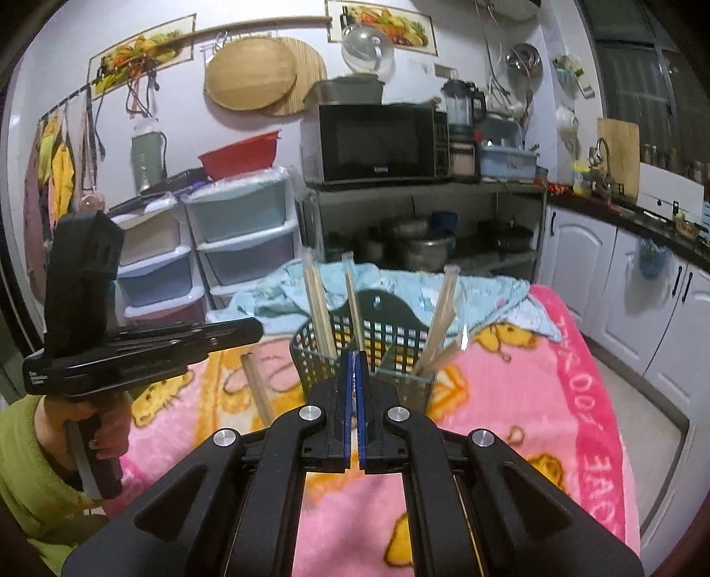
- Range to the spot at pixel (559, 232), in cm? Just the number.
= 107.3
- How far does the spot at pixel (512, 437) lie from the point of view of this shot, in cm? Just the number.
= 26.5
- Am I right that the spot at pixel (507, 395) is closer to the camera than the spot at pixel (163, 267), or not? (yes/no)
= Yes
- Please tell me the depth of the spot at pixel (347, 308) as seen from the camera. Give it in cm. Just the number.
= 35.5
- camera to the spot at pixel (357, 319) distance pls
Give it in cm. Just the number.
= 33.7
